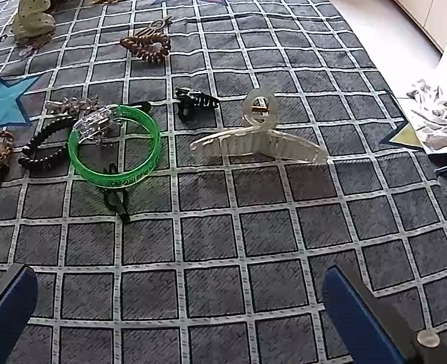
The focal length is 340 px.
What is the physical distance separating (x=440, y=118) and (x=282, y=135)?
1.178m

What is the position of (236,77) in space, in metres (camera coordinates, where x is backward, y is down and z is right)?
(-0.331, -0.105, 0.015)

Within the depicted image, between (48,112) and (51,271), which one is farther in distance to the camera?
(48,112)

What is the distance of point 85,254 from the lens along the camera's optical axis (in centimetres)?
22.6

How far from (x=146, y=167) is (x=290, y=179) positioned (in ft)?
0.373

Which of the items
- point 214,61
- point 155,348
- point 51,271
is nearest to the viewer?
point 155,348

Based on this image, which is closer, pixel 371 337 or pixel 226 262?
pixel 371 337

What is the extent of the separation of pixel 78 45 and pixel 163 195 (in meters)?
0.249

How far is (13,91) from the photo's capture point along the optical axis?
32.2 centimetres

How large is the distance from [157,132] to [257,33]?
0.657 ft

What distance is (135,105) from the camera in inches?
11.53

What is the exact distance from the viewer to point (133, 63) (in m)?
0.346

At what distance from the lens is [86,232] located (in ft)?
0.771

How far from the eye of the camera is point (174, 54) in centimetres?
35.2

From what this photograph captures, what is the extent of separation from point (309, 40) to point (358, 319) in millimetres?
366

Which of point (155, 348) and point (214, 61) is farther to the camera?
point (214, 61)

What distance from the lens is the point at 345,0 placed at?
5.205 ft

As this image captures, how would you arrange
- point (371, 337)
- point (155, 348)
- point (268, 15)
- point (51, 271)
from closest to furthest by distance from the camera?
point (371, 337)
point (155, 348)
point (51, 271)
point (268, 15)

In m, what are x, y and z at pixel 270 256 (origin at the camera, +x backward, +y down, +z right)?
(-0.231, 0.051, 0.033)

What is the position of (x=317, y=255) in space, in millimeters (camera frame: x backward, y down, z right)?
(-232, 52, 67)

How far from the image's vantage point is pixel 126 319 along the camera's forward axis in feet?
0.663

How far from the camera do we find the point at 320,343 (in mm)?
198

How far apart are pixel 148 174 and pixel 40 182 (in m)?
0.094
